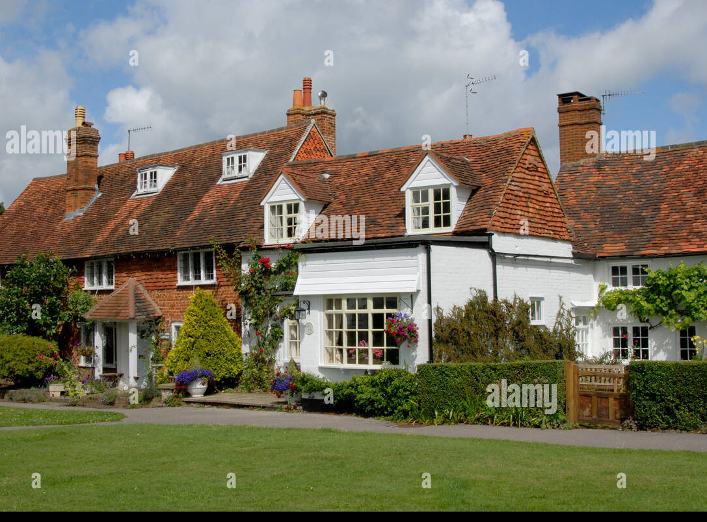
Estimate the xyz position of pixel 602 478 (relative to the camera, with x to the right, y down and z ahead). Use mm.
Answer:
(3334, 2910, 10880)

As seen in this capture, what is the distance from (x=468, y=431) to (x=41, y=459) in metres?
8.15

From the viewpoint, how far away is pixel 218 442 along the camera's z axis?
48.1 feet

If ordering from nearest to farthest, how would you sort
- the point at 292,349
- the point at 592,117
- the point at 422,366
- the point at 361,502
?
the point at 361,502, the point at 422,366, the point at 292,349, the point at 592,117

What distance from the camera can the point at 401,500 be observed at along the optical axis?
9508mm

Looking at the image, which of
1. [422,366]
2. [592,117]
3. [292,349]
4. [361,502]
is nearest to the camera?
[361,502]

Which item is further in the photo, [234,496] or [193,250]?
[193,250]

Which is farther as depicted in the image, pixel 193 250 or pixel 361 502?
pixel 193 250

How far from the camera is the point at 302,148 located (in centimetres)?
2924

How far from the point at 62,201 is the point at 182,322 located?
1286cm

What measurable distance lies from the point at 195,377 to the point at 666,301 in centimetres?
1383

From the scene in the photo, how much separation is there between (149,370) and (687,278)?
17098 millimetres

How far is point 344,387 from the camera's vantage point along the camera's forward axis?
19.7 m

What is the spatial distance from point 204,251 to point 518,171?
34.2 ft

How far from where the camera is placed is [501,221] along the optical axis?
72.3 ft

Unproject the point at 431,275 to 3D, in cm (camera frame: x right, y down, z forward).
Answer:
(189, 36, 1953)

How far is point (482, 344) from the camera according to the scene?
1980cm

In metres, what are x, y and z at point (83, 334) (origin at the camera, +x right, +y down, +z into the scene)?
(-10.14, 2.76, 29.91)

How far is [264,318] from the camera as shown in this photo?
79.5 ft

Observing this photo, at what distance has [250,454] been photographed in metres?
13.1

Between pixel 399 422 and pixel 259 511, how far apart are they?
9.51 metres

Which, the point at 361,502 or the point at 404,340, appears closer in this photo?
the point at 361,502

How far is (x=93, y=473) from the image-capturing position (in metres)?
11.6
